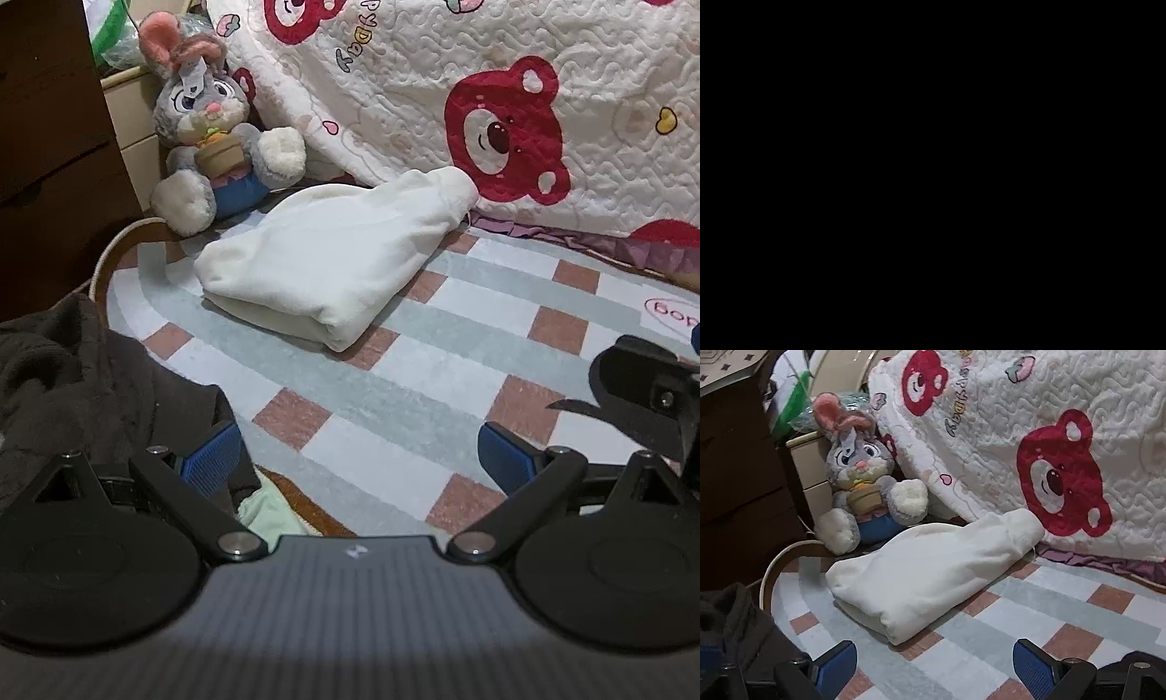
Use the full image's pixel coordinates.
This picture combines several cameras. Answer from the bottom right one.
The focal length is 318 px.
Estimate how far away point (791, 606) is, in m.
0.670
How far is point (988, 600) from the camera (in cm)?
55.6
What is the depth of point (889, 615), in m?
0.477
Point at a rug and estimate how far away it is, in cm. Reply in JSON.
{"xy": [959, 662], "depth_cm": 44.0}
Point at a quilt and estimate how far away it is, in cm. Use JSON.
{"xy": [1129, 407], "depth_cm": 38.3}
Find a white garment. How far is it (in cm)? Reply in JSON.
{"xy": [934, 568], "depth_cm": 56.0}
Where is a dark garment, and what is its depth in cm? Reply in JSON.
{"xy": [709, 619], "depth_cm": 39.0}
